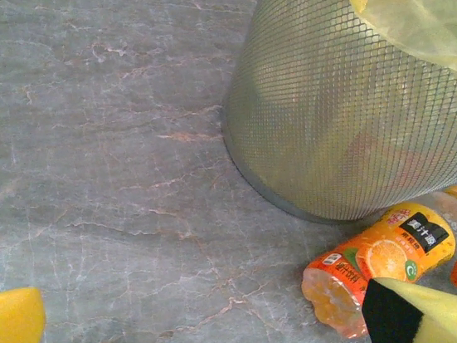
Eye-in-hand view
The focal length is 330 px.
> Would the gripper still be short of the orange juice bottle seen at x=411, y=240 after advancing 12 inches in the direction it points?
nope
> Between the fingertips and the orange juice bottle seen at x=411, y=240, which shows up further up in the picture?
the orange juice bottle seen at x=411, y=240
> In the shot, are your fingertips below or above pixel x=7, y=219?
below
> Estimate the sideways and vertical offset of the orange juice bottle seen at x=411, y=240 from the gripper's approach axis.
17.2 centimetres to the right; 9.2 centimetres down
